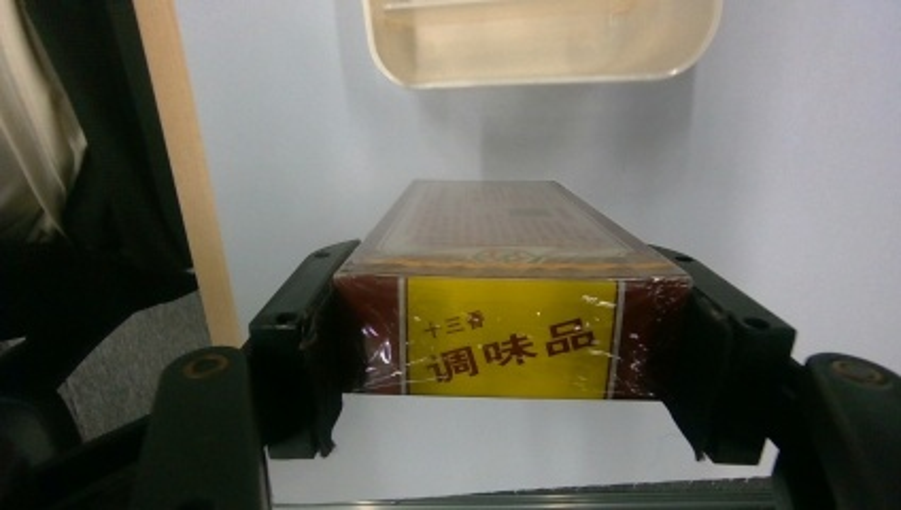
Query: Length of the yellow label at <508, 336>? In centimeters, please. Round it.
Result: That's around 3 cm.
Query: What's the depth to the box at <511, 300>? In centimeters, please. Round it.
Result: It's roughly 7 cm from the lens.
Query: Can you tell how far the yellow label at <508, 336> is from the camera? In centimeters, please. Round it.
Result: It's roughly 7 cm from the lens.
